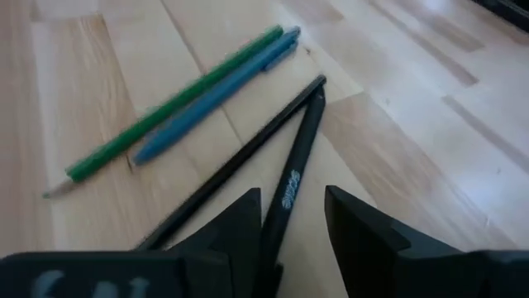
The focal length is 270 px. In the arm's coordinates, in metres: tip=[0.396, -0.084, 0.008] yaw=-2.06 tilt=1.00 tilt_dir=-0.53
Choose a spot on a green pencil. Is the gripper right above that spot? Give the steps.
Green pencil: pixel (166, 108)
Where the gripper would land: (289, 206)
Offset right in the picture ≈ -0.064 m
Offset up in the picture ≈ 0.055 m
Picture right, in the arm's axes = (cos(yaw), sin(yaw)) = (cos(-2.06), sin(-2.06)) = (-0.470, -0.883)
Picture up, in the arm's axes = (-sin(yaw), cos(yaw)) = (0.883, -0.470)
Move = offset right × picture right + offset up × picture up = -0.064 × (-0.470, -0.883) + 0.055 × (0.883, -0.470) = (0.079, 0.031) m
Target = tip + move = (0.396, -0.084) + (0.079, 0.031) = (0.475, -0.053) m
Distance to move = √(0.079² + 0.031²) = 0.085 m
Lined up (within 0.02 m)? 0.085 ≥ 0.02, so no
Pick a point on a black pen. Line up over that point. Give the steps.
Black pen: pixel (291, 177)
Where the gripper would land: (289, 206)
Offset right in the picture ≈ 0.001 m
Offset up in the picture ≈ 0.014 m
Picture right, in the arm's axes = (cos(yaw), sin(yaw)) = (cos(-2.06), sin(-2.06)) = (-0.470, -0.883)
Picture up, in the arm's axes = (-sin(yaw), cos(yaw)) = (0.883, -0.470)
Move = offset right × picture right + offset up × picture up = 0.001 × (-0.470, -0.883) + 0.014 × (0.883, -0.470) = (0.012, -0.007) m
Target = tip + move = (0.396, -0.084) + (0.012, -0.007) = (0.408, -0.091) m
Distance to move = √(0.012² + (-0.007)²) = 0.014 m
Lined up before the move (within 0.02 m)? 0.014 < 0.02, so yes
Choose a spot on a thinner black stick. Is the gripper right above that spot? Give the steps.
Thinner black stick: pixel (235, 166)
Where the gripper would land: (289, 206)
Offset right in the picture ≈ -0.025 m
Offset up in the picture ≈ 0.022 m
Picture right, in the arm's axes = (cos(yaw), sin(yaw)) = (cos(-2.06), sin(-2.06)) = (-0.470, -0.883)
Picture up, in the arm's axes = (-sin(yaw), cos(yaw)) = (0.883, -0.470)
Move = offset right × picture right + offset up × picture up = -0.025 × (-0.470, -0.883) + 0.022 × (0.883, -0.470) = (0.031, 0.012) m
Target = tip + move = (0.396, -0.084) + (0.031, 0.012) = (0.427, -0.072) m
Distance to move = √(0.031² + 0.012²) = 0.033 m
Lined up (within 0.02 m)? 0.033 ≥ 0.02, so no
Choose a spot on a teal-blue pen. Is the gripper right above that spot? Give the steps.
Teal-blue pen: pixel (216, 95)
Where the gripper would land: (289, 206)
Offset right in the picture ≈ -0.039 m
Offset up in the picture ≈ 0.067 m
Picture right, in the arm's axes = (cos(yaw), sin(yaw)) = (cos(-2.06), sin(-2.06)) = (-0.470, -0.883)
Picture up, in the arm's axes = (-sin(yaw), cos(yaw)) = (0.883, -0.470)
Move = offset right × picture right + offset up × picture up = -0.039 × (-0.470, -0.883) + 0.067 × (0.883, -0.470) = (0.077, 0.003) m
Target = tip + move = (0.396, -0.084) + (0.077, 0.003) = (0.473, -0.081) m
Distance to move = √(0.077² + 0.003²) = 0.077 m
Lined up (within 0.02 m)? 0.077 ≥ 0.02, so no
